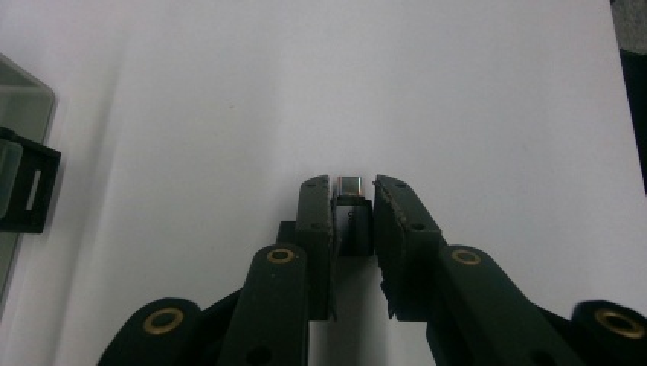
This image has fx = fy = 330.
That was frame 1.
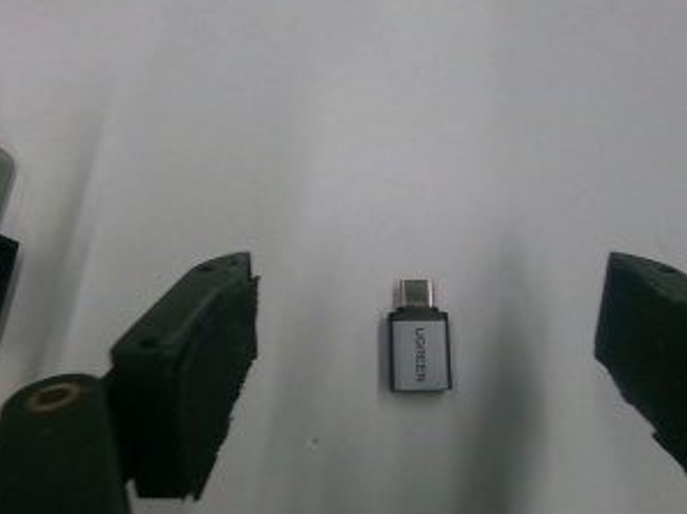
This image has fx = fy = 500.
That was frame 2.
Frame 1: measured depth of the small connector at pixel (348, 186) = 3.8 inches
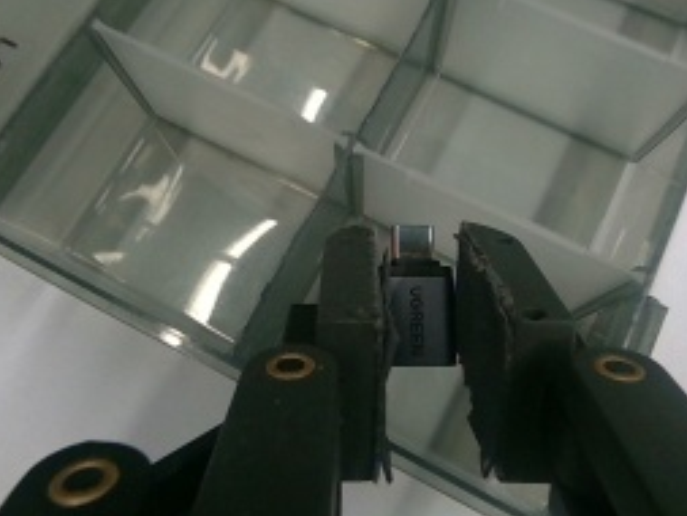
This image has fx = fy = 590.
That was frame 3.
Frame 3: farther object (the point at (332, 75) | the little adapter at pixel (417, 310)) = the point at (332, 75)
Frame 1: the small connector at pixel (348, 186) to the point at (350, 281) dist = 1.4 inches
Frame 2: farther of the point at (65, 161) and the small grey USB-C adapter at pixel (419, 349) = the point at (65, 161)
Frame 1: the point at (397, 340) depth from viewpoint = 4.2 inches
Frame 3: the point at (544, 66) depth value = 5.6 inches
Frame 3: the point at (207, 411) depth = 5.9 inches
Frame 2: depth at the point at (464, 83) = 5.6 inches
